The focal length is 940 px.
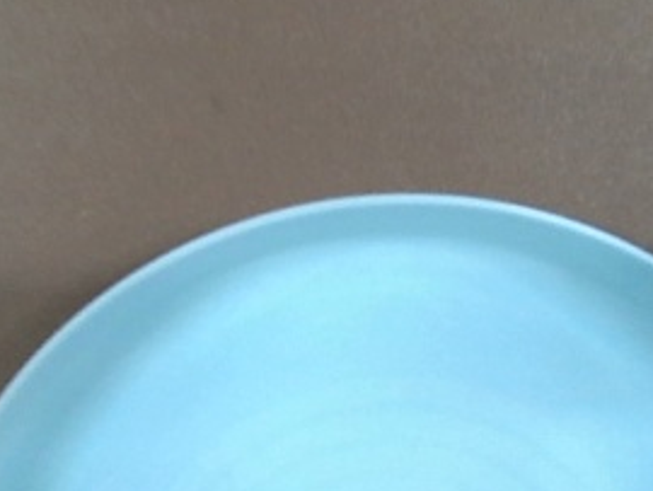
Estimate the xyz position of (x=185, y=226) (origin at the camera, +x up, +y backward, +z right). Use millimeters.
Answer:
(3, -185, -28)

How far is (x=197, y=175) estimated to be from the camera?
0.184m

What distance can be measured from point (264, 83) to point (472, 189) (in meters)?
0.045

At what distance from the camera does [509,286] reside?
184 mm

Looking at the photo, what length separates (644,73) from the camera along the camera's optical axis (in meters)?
0.187

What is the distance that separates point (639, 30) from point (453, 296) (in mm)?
61

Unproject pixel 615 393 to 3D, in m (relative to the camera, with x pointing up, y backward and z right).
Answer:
(-0.030, -0.187, 0.058)

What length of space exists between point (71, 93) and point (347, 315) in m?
0.068

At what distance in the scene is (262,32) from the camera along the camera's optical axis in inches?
7.23

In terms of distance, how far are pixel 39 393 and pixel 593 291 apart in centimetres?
10.5

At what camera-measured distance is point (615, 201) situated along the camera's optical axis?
0.616ft

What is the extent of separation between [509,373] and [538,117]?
5.0 cm

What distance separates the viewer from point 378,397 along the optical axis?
18.5 centimetres

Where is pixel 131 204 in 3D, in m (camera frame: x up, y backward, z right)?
(0.008, -0.184, -0.038)

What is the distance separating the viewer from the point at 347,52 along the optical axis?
18.4 centimetres

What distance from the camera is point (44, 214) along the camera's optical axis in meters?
0.183

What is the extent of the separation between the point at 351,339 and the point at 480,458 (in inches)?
1.41

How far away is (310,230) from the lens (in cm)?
17.0
